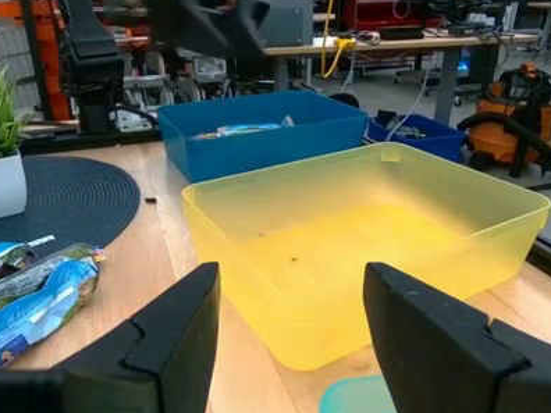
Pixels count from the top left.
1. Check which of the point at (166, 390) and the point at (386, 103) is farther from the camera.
The point at (386, 103) is more distant.
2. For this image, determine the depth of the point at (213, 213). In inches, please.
About 16.1in from the camera.
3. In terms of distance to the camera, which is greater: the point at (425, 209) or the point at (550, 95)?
That's the point at (550, 95).
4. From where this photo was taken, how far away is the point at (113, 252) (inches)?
The camera is 16.1in from the point at (113, 252).
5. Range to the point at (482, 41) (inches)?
I'd say 106.0in.
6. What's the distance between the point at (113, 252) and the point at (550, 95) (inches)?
Just about 112.2in.
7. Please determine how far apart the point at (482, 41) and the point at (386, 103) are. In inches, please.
Looks like 43.4in.
